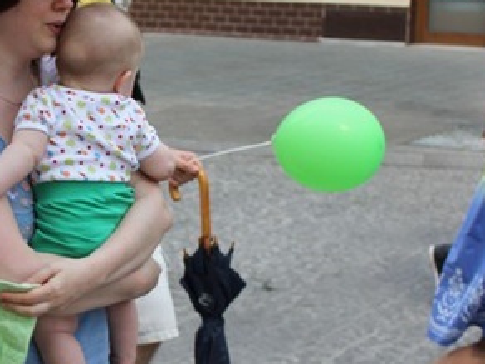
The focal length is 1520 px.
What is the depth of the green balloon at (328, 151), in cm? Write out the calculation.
Edge pixels: (271, 144), (386, 144)
Physical size ≈ 27.5 cm
Size in the image = 386 - 271 = 115 px
Depth = focal length · physical size / size in the image = 1520 · 27.5 / 115 = 363.5 cm
